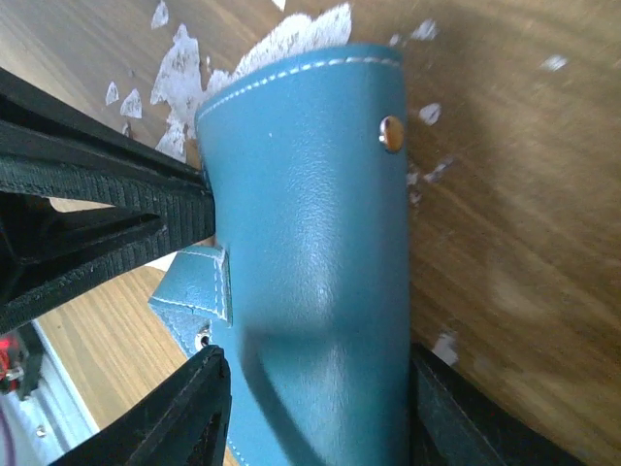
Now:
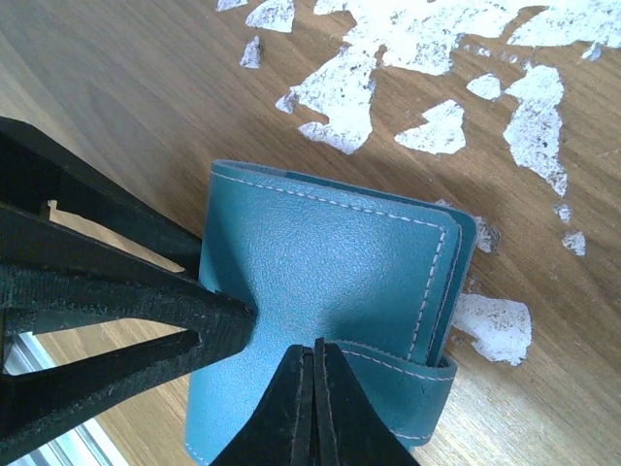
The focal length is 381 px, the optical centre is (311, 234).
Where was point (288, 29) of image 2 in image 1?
[140, 116]
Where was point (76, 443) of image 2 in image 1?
[81, 430]
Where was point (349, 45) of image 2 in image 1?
[170, 125]
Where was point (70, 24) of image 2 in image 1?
hidden
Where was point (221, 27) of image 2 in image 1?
[109, 116]
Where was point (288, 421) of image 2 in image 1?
on the gripper
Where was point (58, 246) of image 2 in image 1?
moved
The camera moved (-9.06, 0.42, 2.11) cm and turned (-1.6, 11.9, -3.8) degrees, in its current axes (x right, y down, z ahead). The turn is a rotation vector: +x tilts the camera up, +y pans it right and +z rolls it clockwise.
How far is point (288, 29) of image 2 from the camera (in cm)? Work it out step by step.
In image 1: (140, 116)
Lens distortion: small
With the camera's turn undone = (140, 116) rotated by (1.6, -11.9, 3.8) degrees = (41, 73)
Shift in x = 41 - 288 = -247 px
Pixels from centre = 41 - 311 = -270 px
Depth = (focal length * move right - pixels from centre * move ahead) / shift = (381 * (-9.06) - (-270) * 2.11) / (-247) = (-3451.86 - (-569.7)) / (-247) = -2882.16 / (-247) = 11.7 cm
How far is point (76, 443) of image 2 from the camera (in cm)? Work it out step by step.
In image 1: (81, 430)
Lens distortion: small
With the camera's turn undone = (81, 430) rotated by (1.6, -11.9, 3.8) degrees = (-55, 428)
Shift in x = -55 - 76 = -131 px
Pixels from centre = -55 - 311 = -366 px
Depth = (focal length * move right - pixels from centre * move ahead) / shift = (381 * (-9.06) - (-366) * 2.11) / (-131) = (-3451.86 - (-772.26)) / (-131) = -2679.6 / (-131) = 20.5 cm
